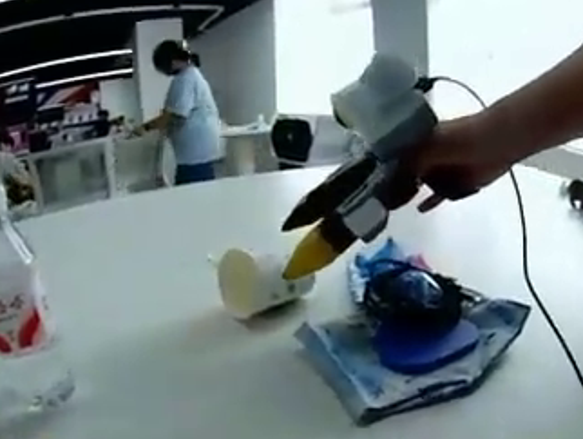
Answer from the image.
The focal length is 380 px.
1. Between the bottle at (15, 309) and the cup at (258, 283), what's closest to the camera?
the bottle
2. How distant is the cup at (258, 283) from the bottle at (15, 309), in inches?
8.2 in
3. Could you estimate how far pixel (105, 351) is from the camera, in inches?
12.3 in
